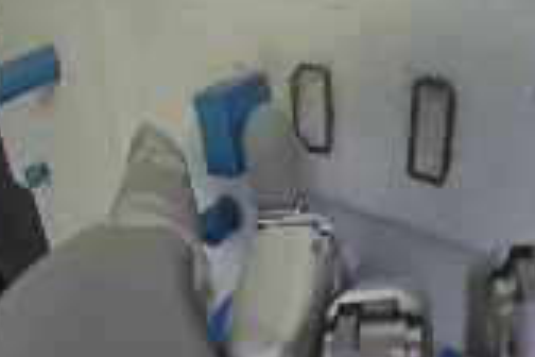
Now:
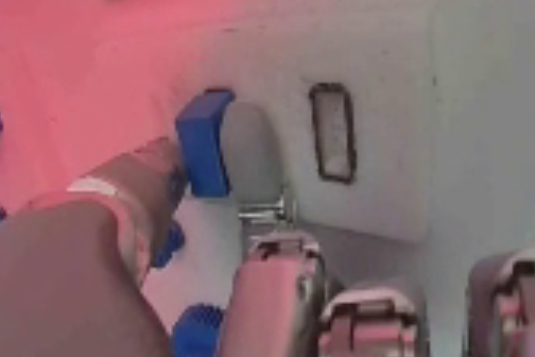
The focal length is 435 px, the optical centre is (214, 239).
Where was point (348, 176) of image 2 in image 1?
[438, 178]
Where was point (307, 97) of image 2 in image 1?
[409, 89]
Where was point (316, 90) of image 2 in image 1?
[420, 84]
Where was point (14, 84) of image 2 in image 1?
[80, 34]
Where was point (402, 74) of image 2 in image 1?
[510, 83]
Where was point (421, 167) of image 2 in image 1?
[514, 180]
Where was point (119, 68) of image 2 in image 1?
[205, 30]
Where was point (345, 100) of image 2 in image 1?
[449, 98]
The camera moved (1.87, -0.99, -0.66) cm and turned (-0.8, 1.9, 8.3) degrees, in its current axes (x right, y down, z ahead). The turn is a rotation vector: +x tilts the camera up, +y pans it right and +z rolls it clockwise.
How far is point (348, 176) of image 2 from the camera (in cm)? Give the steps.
Match in image 1: (438, 178)
Lens distortion: too large to triangulate
Depth by eye ~ 12.3 cm
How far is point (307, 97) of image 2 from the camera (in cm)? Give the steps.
Match in image 1: (409, 89)
Lens distortion: too large to triangulate
Depth by eye ~ 11.8 cm
